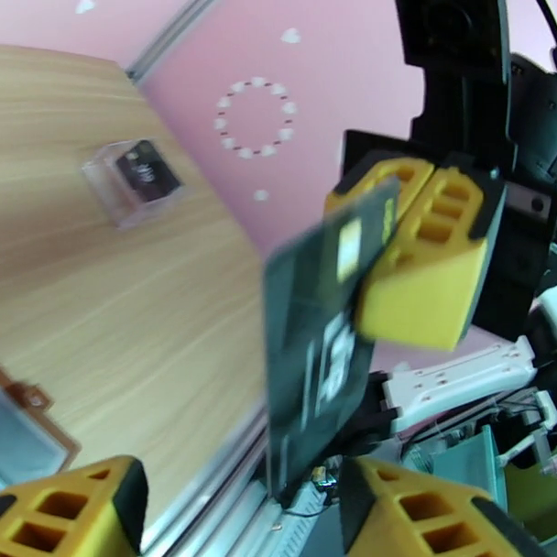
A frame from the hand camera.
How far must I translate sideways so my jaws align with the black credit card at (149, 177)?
It's 11 cm left.

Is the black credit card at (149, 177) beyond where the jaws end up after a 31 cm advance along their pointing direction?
yes

